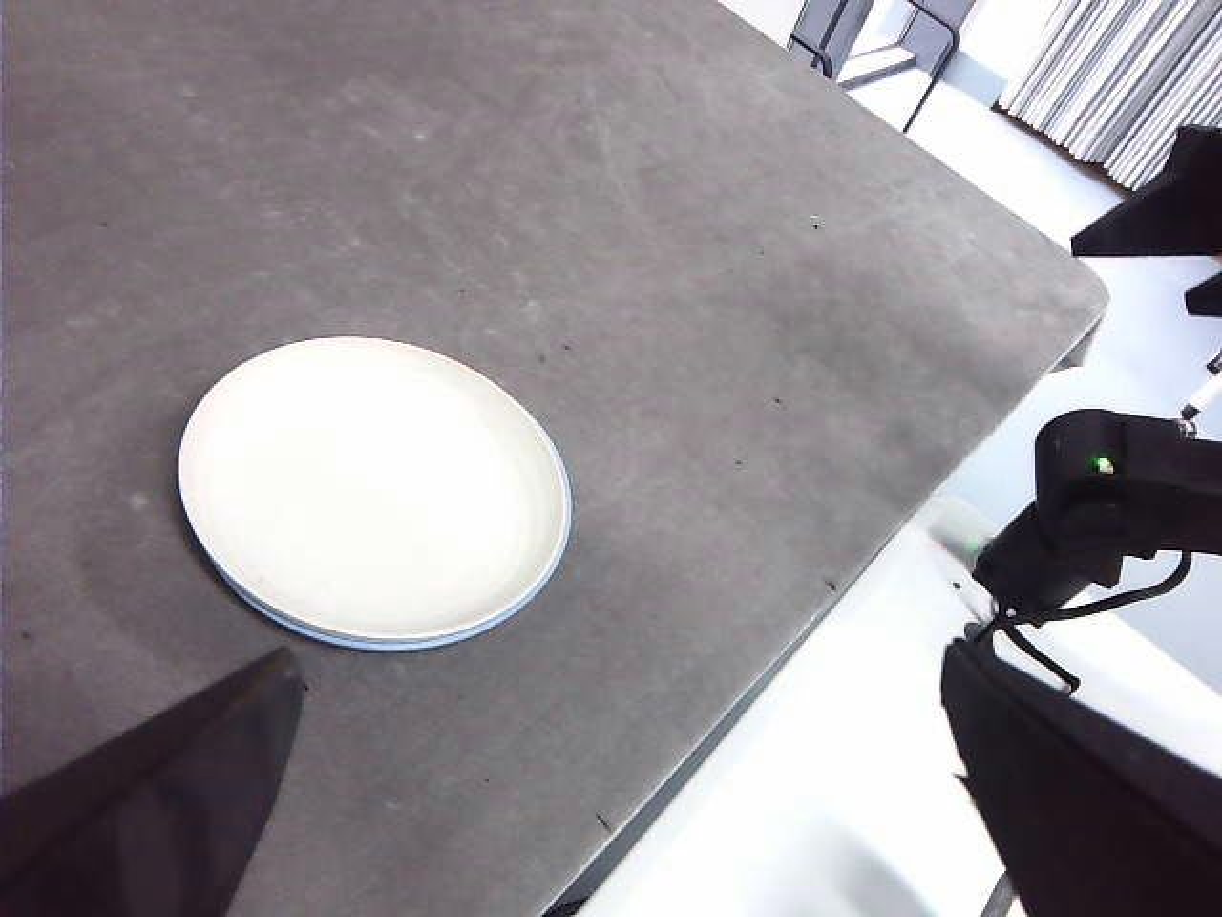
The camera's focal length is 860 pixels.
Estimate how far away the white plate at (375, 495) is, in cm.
45.9
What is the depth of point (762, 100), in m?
0.970
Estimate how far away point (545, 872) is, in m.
0.398
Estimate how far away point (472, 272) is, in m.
0.644
